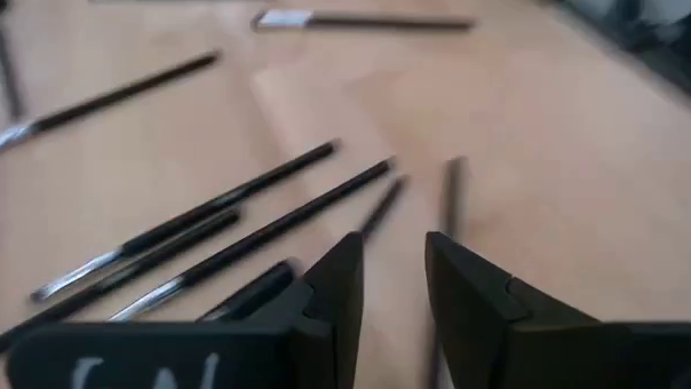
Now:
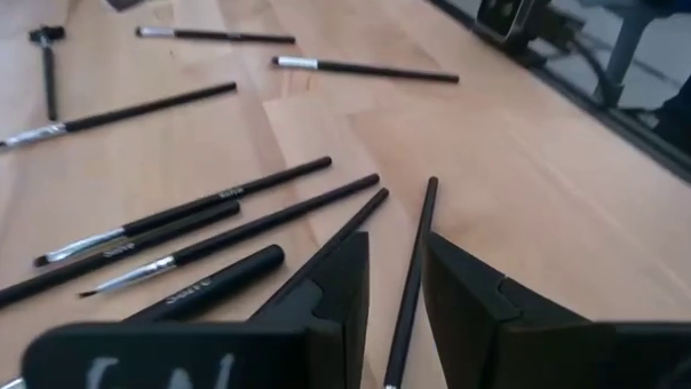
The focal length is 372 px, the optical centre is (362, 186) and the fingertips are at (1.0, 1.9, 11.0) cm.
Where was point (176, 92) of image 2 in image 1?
[151, 70]
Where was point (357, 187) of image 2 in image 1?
[367, 177]
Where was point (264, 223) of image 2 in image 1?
[272, 231]
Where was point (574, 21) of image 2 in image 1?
out of view
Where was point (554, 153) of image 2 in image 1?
[582, 113]
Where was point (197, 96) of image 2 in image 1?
[174, 74]
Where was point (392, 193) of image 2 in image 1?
[413, 181]
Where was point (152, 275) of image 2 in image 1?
[158, 303]
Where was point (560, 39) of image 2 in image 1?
out of view
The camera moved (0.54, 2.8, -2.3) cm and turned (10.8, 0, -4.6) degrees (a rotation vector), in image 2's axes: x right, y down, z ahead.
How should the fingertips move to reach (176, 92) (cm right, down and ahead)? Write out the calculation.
Match in image 1: (151, 70)
Lens distortion: small
Without the rotation = (151, 70) rotated by (-10.8, 0, 4.6) degrees = (167, 128)
Disparity in y = 128 - 92 = 36 px
Pixels from centre = 128 - 186 = -58 px
Depth = (focal length * move down - pixels from centre * move ahead) / disparity = (372 * 2.8 - (-58) * (-2.3)) / 36 = (1041.6 - 133.4) / 36 = 908.2 / 36 = 25.2 cm
Right of the camera ~ -12.7 cm
Down from the camera ~ -6.5 cm
Offset = (right, down, depth) - fingertips = (-12.7, -6.5, 25.2) - (1.0, 1.9, 11.0) = (-13.7, -8.4, 14.2) cm
Is that point where the fingertips would close? no
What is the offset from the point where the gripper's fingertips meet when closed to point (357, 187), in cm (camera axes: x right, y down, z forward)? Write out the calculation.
Match in image 1: (367, 177)
Lens distortion: small
Without the rotation = (367, 177) rotated by (-10.8, 0, 4.6) degrees = (365, 248)
Disparity in y = 248 - 187 = 61 px
Pixels from centre = 248 - 186 = 62 px
Depth = (focal length * move down - pixels from centre * move ahead) / disparity = (372 * 2.8 - 62 * (-2.3)) / 61 = (1041.6 - (-142.6)) / 61 = 1184.2 / 61 = 19.4 cm
Right of the camera = (x - centre x) * depth / focal length = (357 - 362) * 19.4 / 372 = -0.3 cm
Down from the camera = (y - centre y) * depth / focal length = (187 - 186) * 19.4 / 372 = 0.1 cm
Offset = (right, down, depth) - fingertips = (-0.3, 0.1, 19.4) - (1.0, 1.9, 11.0) = (-1.3, -1.8, 8.4) cm
Is that point where the fingertips would close? no
